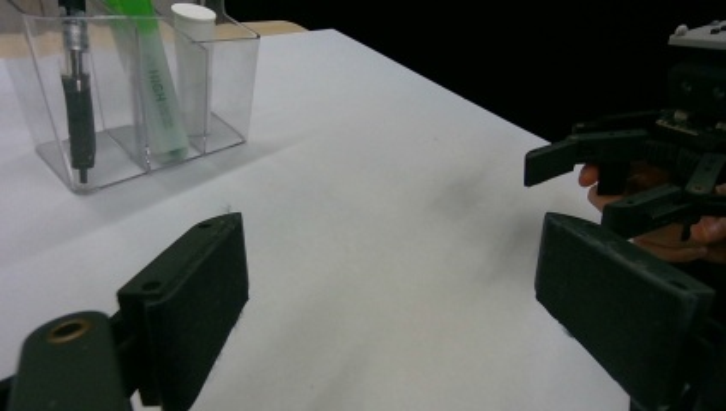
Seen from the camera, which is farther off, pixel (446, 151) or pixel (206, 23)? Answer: Farther: pixel (446, 151)
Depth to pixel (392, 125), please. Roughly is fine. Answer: The camera is 404 mm from pixel (392, 125).
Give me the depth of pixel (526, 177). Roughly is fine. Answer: That's 259 mm.
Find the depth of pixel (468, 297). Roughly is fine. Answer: I'd say 246 mm.
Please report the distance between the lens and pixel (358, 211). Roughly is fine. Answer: It's roughly 280 mm from the lens.
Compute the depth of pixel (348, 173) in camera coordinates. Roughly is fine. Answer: Estimated at 313 mm.
